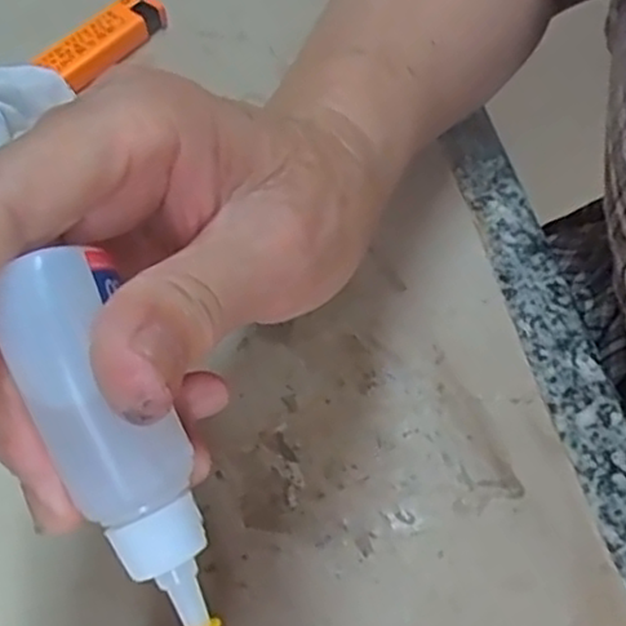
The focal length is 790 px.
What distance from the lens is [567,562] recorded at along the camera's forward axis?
22.8 cm

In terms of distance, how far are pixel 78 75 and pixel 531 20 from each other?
18.7 cm

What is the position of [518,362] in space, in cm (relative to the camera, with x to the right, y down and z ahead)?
(6.7, 1.6, 26.8)

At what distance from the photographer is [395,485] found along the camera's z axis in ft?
0.79

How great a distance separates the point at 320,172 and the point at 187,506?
0.08 meters

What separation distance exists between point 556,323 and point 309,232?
141 millimetres

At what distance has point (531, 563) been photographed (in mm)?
228

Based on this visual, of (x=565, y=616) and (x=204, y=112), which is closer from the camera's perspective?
(x=204, y=112)

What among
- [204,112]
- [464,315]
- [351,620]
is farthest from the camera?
[464,315]

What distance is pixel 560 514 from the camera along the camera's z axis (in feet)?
0.78

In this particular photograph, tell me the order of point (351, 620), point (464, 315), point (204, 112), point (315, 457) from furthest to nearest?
point (464, 315) > point (315, 457) > point (351, 620) > point (204, 112)

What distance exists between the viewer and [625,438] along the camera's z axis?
0.26m

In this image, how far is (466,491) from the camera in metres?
0.24

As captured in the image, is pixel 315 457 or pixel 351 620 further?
pixel 315 457

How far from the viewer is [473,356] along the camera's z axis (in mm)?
267

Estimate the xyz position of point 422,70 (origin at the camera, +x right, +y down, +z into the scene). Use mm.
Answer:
(34, -77, 252)

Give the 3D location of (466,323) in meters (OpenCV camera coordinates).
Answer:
(0.052, 0.003, 0.275)

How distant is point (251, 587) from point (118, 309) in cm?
11.8

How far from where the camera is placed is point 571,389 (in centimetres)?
26.7

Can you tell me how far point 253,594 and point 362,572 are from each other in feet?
0.10

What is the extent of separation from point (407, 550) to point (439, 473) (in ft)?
0.08

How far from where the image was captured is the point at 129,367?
128mm

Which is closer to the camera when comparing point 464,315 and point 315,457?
point 315,457
